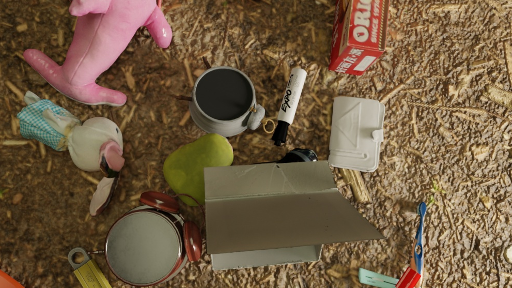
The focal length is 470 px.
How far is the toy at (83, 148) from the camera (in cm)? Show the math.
Edge pixels: (26, 91), (113, 191)
True size across the view ~ 19.0 cm
Size in pixels = sqrt((113 - 26)**2 + (191 - 91)**2) = 133 px
Distance from the camera = focal length * true size / size in pixels = 470 * 19.0 / 133 = 67.1 cm
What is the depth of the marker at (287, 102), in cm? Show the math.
Edge pixels: (300, 68), (277, 145)
True size across the view ~ 12.7 cm
Size in pixels = sqrt((300 - 277)**2 + (145 - 68)**2) = 80 px
Distance from the camera = focal length * true size / size in pixels = 470 * 12.7 / 80 = 74.6 cm
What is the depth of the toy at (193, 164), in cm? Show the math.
Edge pixels: (224, 137), (181, 200)
True size across the view ~ 11.2 cm
Size in pixels = sqrt((224 - 181)**2 + (200 - 137)**2) = 76 px
Distance from the camera = focal length * true size / size in pixels = 470 * 11.2 / 76 = 69.3 cm
